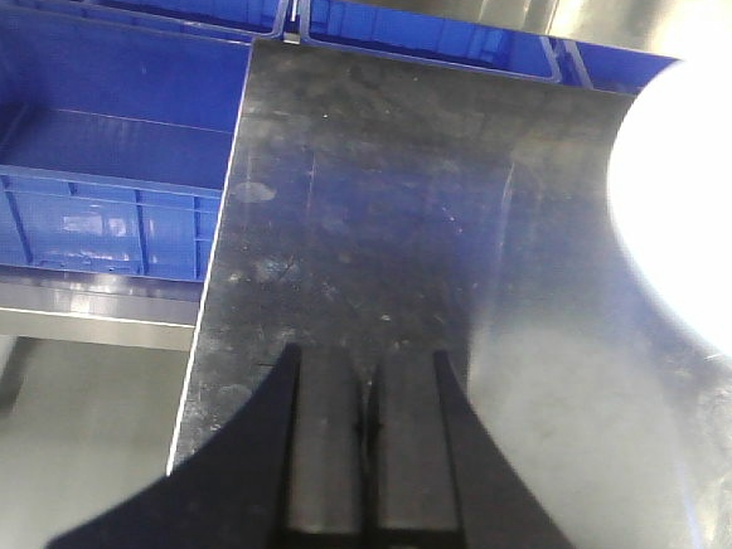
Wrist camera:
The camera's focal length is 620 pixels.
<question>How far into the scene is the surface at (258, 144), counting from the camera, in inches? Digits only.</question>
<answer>15.8</answer>
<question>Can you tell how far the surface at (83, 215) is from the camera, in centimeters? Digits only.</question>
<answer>71.5</answer>
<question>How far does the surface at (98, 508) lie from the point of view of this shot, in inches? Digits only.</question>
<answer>39.4</answer>
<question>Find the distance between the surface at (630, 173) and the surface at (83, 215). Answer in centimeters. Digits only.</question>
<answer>60.6</answer>
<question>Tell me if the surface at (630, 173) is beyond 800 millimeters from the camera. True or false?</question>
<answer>false</answer>
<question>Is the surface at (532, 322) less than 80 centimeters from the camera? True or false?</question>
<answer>true</answer>
